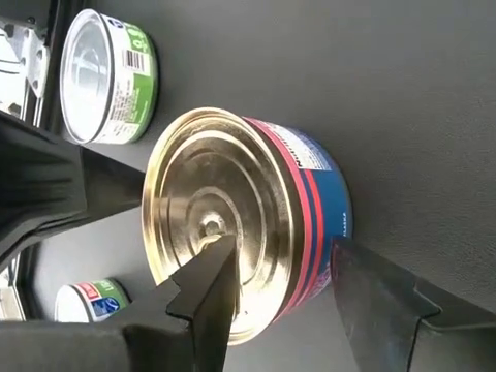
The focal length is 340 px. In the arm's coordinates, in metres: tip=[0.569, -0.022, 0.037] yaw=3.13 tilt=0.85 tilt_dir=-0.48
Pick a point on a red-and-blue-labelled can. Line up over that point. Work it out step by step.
Red-and-blue-labelled can: pixel (219, 196)
Going straight down, the gripper lands at: (288, 247)
Gap right in the picture ≈ -0.022 m
Gap up in the picture ≈ 0.016 m
Picture right, in the arm's axes = (cos(yaw), sin(yaw)) = (cos(3.13), sin(3.13)) = (-1.000, 0.012)
Picture up, in the arm's axes = (-sin(yaw), cos(yaw)) = (-0.012, -1.000)
Move = gap right · picture right + gap up · picture up = -0.022 · (-1.000, 0.012) + 0.016 · (-0.012, -1.000) = (0.022, -0.016) m
Goal = tip + move = (0.569, -0.022) + (0.022, -0.016) = (0.591, -0.038) m
Length of the move = √(0.022² + (-0.016)²) = 0.027 m
Lined up to begin with (within 0.02 m)? 0.027 ≥ 0.02, so no
